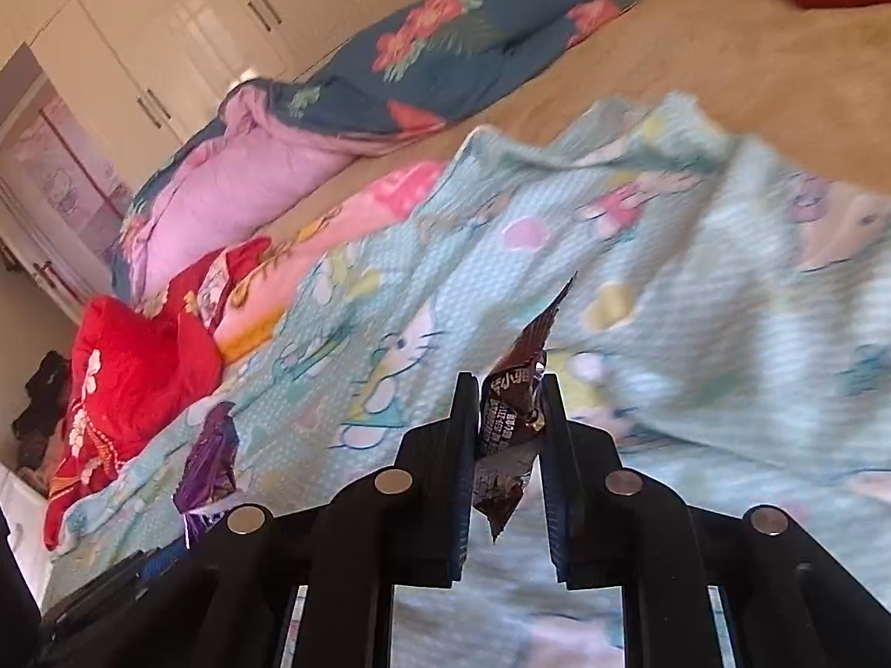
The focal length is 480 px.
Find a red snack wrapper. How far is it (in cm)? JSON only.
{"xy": [512, 422], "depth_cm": 11.0}
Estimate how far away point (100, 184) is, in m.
2.46
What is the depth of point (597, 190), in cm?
35.5
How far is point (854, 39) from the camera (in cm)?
35.9
